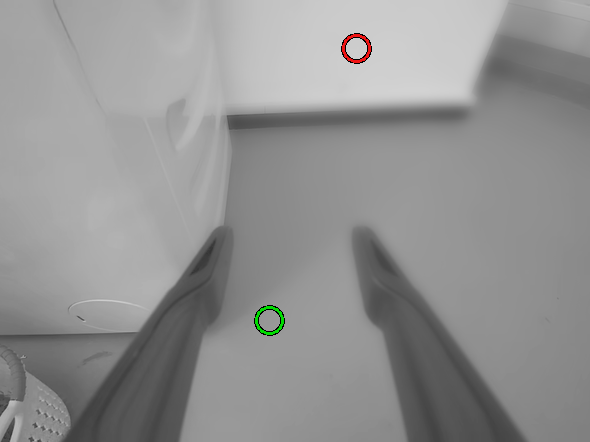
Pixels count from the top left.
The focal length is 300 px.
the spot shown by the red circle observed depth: 0.729 m.
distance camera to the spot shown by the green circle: 0.497 m.
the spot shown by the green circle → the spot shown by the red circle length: 0.654 m.
